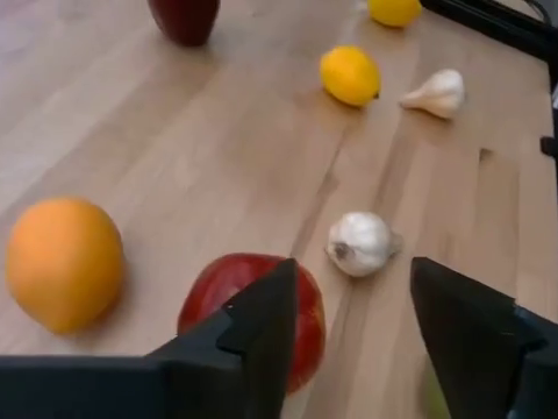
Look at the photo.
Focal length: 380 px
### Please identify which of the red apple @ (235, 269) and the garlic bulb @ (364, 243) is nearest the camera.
red apple

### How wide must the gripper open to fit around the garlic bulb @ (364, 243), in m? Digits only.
0.045

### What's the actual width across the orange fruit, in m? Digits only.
0.068

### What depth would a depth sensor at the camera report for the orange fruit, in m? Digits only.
0.196

